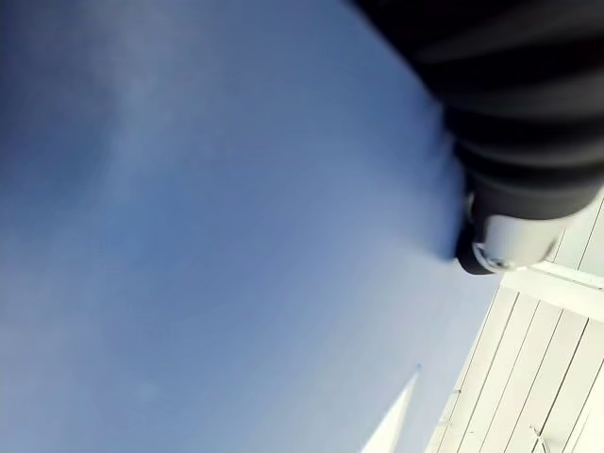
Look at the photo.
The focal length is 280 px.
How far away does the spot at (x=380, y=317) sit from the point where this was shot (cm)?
Its depth is about 9.3 cm.
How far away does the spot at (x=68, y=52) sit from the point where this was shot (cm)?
Its depth is about 2.9 cm.
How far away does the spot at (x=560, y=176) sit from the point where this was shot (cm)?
Its depth is about 9.0 cm.
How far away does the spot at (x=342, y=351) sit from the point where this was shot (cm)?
Its depth is about 8.4 cm.
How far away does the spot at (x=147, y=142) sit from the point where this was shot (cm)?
Its depth is about 3.7 cm.
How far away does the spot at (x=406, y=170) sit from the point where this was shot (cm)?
Its depth is about 8.2 cm.
